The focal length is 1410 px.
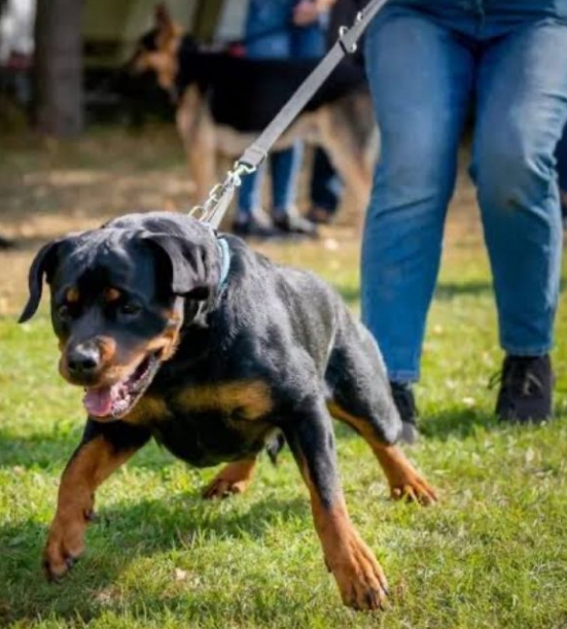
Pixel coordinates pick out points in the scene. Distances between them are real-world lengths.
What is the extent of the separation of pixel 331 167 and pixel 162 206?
2150 mm

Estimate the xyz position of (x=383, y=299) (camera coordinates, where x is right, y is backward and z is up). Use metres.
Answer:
(0.37, -5.30, 0.06)

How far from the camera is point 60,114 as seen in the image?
17347 millimetres

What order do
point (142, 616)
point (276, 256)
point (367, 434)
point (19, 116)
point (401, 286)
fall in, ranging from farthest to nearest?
point (19, 116) > point (276, 256) > point (401, 286) > point (367, 434) > point (142, 616)

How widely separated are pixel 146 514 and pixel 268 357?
952 mm

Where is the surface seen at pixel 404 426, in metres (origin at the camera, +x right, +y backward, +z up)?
(0.45, -5.27, -0.42)

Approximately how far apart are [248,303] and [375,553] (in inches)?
31.8

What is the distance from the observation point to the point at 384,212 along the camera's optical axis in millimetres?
5262

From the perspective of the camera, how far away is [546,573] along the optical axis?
3.83 metres

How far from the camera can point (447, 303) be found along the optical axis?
8.78 metres

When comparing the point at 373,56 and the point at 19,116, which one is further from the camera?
the point at 19,116

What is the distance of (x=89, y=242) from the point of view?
3494mm

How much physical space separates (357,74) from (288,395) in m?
8.27

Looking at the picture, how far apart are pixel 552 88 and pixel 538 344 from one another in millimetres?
1032

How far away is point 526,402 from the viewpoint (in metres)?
5.52

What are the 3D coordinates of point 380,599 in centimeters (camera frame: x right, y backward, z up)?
(24, -352, -71)

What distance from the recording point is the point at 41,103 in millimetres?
17391

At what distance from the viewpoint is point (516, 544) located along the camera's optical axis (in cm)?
406

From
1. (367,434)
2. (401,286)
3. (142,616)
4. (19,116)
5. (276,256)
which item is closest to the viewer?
(142,616)

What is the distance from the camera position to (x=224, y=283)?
3.71 meters

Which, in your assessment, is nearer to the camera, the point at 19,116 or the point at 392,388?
the point at 392,388

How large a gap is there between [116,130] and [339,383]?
1449cm
